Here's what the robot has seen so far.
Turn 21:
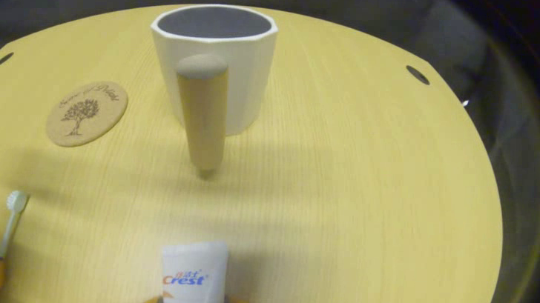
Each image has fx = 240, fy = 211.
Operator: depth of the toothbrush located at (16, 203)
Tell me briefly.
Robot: Looks like 0.11 metres.
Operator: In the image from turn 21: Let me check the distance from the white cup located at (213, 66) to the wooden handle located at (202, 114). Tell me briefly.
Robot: Looks like 0.03 metres.
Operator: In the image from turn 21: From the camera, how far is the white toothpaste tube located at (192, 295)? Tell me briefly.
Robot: Roughly 0.10 metres from the viewpoint.
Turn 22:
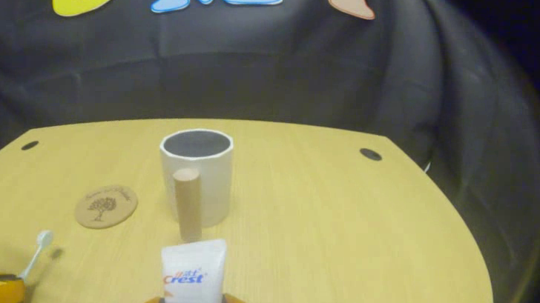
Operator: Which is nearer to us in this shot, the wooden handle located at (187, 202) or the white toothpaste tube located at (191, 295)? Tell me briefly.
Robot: Should be the white toothpaste tube.
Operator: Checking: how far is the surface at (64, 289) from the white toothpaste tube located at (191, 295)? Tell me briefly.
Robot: Somewhere around 0.16 metres.
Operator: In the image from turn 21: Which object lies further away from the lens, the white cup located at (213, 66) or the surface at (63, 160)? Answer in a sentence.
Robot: That's the surface at (63, 160).
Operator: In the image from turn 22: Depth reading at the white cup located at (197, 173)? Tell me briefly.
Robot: Looks like 0.17 metres.
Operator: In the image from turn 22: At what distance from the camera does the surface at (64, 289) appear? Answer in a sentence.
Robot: It's 0.12 metres away.
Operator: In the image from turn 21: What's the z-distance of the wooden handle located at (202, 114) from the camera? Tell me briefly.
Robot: Somewhere near 0.10 metres.
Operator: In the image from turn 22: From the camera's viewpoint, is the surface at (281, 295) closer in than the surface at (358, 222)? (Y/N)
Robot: Y
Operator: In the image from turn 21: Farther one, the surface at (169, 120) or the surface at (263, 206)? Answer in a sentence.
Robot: The surface at (169, 120) sits farther back.
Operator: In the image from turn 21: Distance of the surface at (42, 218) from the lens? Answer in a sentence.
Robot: I'd estimate 0.11 metres.
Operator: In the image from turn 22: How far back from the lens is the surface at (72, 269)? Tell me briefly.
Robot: Close to 0.15 metres.
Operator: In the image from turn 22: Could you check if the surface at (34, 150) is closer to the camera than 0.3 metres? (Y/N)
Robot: N
